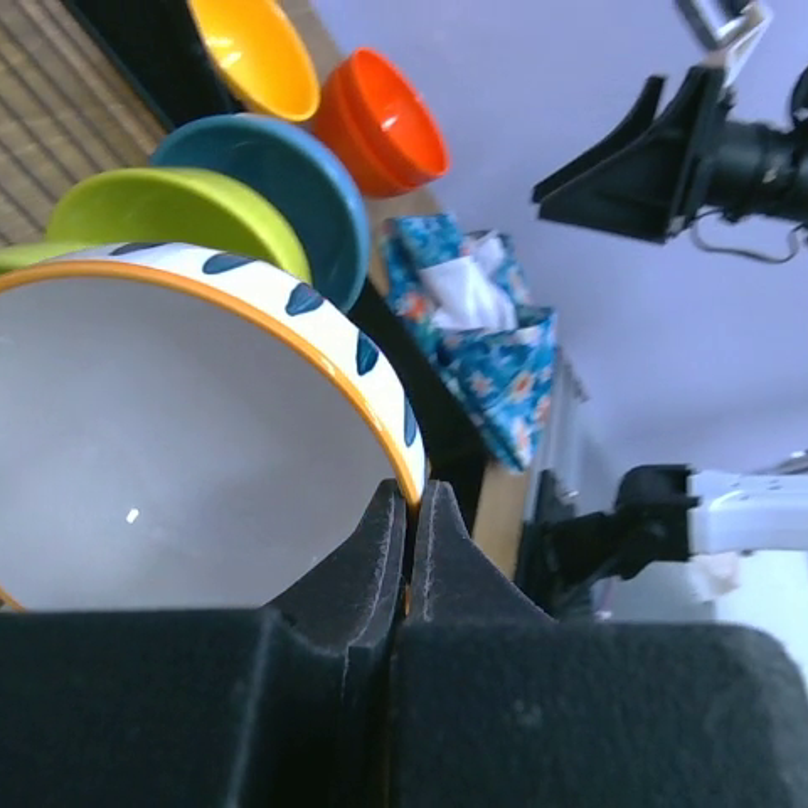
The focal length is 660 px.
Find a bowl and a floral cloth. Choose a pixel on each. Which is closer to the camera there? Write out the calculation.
Bowl: at (265, 152), depth ~ 30.9 cm
Floral cloth: at (497, 371), depth ~ 53.4 cm
Comparison: 30.9 < 53.4
Closer: bowl
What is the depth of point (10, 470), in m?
0.156
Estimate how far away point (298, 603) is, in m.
0.081
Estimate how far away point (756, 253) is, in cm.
72.2
